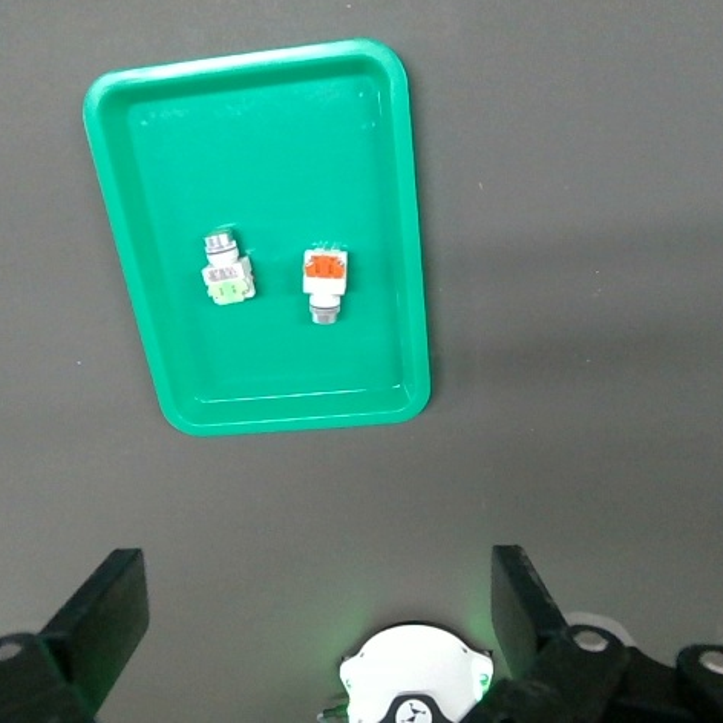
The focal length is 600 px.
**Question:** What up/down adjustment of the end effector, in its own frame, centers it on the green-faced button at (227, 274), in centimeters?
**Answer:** up by 10.7

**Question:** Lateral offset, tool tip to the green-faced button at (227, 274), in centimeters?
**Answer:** left by 10.5

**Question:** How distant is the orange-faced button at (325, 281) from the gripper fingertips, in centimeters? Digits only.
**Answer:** 37.7

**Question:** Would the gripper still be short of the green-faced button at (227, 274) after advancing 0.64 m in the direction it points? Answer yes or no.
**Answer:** no

